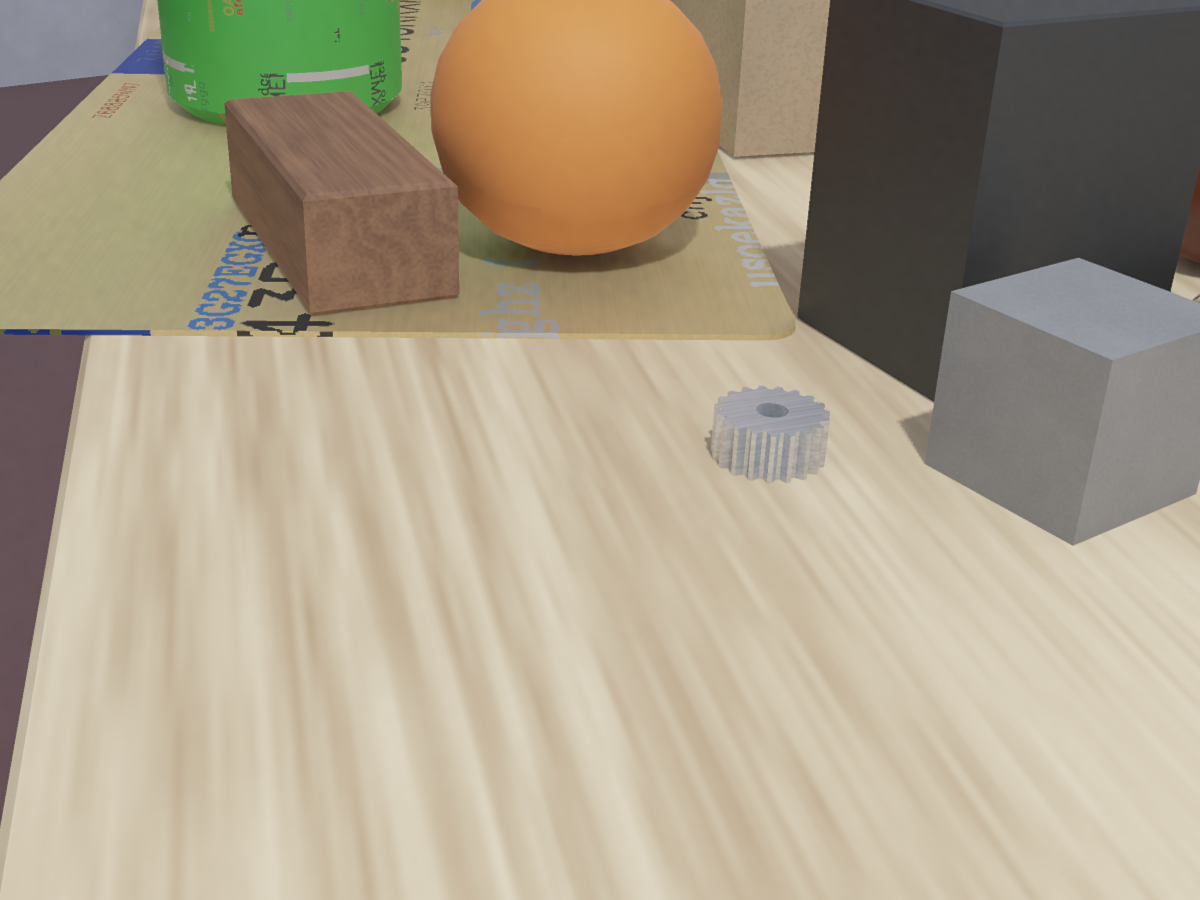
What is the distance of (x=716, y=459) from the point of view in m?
0.308

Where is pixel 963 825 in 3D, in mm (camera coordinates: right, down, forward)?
(53, 55, 210)

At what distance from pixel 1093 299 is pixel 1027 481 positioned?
0.039 metres

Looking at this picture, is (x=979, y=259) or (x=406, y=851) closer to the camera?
(x=406, y=851)

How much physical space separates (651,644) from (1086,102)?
16.0 centimetres

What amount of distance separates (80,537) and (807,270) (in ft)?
0.627

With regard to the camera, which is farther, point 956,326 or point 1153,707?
point 956,326

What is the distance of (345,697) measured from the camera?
23.2 cm

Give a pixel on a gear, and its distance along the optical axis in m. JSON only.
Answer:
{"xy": [770, 434], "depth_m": 0.296}

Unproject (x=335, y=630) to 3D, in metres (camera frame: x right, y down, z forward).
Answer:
(-0.045, 0.031, 0.249)

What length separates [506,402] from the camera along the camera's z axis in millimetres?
330

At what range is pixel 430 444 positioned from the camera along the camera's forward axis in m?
0.311

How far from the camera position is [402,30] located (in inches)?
26.63

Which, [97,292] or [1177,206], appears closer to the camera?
[1177,206]

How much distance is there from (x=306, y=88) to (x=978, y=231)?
0.921 feet

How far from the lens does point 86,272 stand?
1.277 feet

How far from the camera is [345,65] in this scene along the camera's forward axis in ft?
1.686

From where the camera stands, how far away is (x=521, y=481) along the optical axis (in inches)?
11.71
